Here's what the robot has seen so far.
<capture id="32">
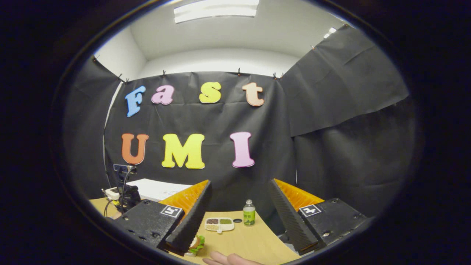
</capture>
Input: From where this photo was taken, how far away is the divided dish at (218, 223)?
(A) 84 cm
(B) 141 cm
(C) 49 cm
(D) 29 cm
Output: C
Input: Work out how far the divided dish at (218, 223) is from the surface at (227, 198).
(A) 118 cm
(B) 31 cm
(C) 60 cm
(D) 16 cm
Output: B
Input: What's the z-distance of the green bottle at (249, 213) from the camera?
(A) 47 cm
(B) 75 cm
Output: A
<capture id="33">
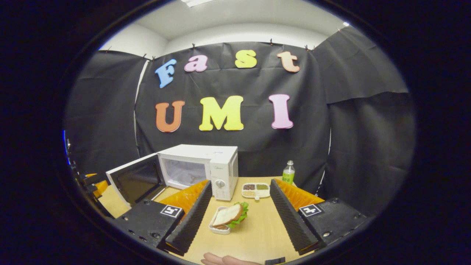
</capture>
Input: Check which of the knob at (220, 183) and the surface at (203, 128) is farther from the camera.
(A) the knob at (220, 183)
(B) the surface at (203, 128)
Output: B
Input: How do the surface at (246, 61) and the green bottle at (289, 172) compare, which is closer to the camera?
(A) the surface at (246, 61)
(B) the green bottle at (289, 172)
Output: B
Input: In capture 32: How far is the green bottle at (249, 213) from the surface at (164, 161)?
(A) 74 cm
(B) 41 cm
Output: A
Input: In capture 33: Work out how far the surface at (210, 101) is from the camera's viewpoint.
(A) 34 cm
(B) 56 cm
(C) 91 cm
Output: C
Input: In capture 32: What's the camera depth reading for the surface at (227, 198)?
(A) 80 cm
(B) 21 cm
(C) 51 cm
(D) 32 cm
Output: A
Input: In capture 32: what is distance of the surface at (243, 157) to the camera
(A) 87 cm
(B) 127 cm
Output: A
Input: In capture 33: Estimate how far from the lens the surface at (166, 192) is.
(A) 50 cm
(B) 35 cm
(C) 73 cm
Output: A
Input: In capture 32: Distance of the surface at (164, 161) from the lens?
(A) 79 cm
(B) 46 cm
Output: A
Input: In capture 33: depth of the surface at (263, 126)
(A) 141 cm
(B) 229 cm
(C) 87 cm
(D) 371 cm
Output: C
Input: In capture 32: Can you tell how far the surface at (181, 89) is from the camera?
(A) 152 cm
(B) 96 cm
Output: B
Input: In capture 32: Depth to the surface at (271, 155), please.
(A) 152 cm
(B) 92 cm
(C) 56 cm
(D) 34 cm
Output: B
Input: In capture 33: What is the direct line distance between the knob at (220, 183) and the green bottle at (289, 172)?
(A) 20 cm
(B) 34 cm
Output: B
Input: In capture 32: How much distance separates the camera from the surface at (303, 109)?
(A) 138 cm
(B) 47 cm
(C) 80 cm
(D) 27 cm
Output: C
